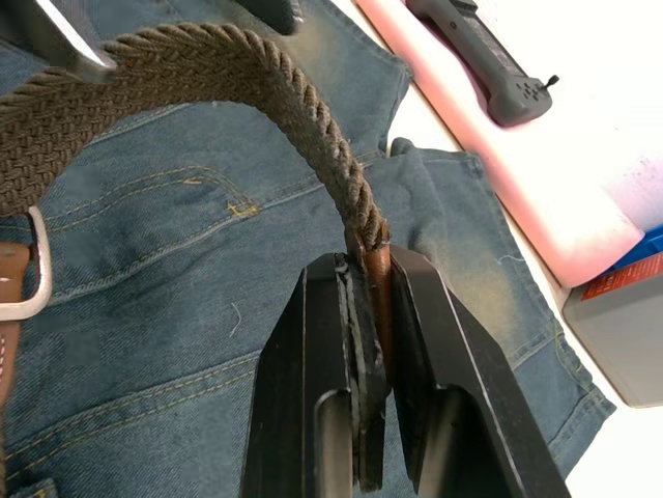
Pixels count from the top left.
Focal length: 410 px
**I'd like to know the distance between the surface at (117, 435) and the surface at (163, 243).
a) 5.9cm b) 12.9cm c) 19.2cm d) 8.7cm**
d

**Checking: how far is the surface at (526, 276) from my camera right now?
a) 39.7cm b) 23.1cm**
a

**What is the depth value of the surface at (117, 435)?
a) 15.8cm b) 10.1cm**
a

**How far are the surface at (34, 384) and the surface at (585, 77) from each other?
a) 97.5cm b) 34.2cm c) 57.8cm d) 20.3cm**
c

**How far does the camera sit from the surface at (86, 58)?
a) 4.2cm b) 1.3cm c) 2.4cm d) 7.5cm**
d

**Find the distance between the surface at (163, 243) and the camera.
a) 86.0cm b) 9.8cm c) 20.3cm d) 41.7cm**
c

